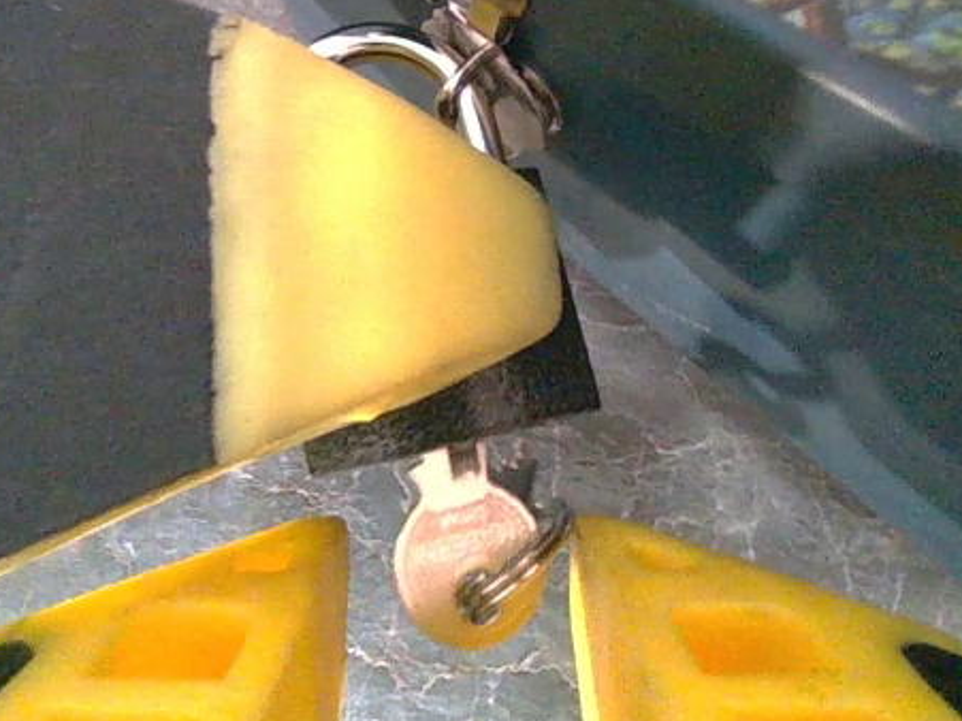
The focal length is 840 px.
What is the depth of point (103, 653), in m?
0.066
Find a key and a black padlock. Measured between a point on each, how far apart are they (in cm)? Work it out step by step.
Key: at (455, 549), depth ~ 8.6 cm
Black padlock: at (504, 378), depth ~ 8.6 cm
Gap across the image ~ 1.8 cm
Depth gap = 8.6 - 8.6 = 0.0 cm
Straight-line distance = sqrt(gap across the image**2 + depth gap**2) = sqrt(1.8**2 + 0.0**2) = 1.8 cm
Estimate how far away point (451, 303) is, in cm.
7.3
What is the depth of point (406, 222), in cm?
7.1
